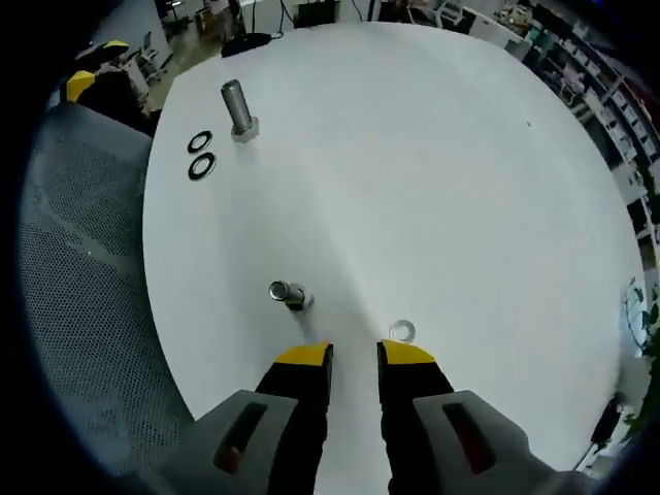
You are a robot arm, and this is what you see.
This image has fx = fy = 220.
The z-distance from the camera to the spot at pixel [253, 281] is 16 cm.
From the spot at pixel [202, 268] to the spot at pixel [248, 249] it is 5 cm.
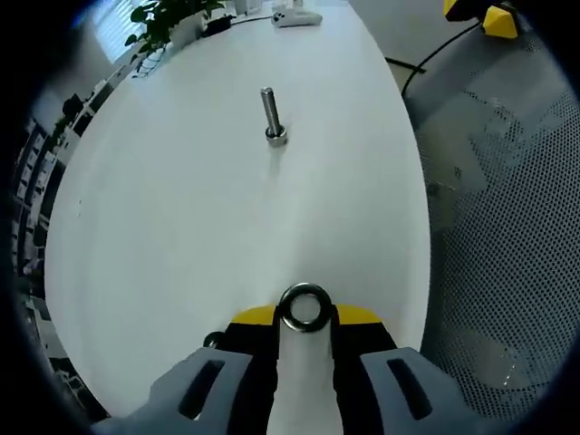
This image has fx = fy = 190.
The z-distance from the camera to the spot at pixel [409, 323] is 12 cm.
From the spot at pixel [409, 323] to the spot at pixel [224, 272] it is 16 cm.
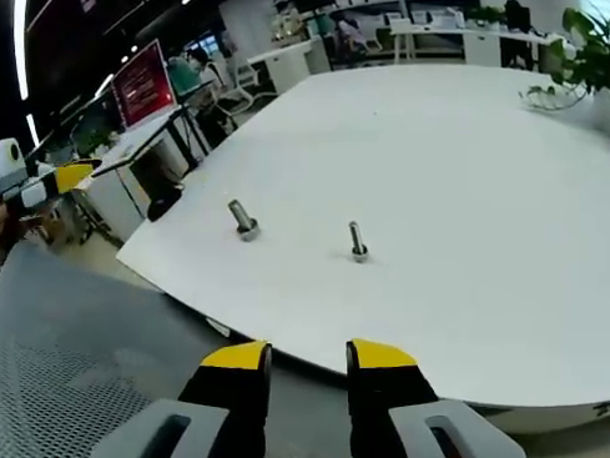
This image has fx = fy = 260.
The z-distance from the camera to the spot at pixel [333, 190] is 45 cm.
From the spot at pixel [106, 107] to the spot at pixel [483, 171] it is 584 cm.
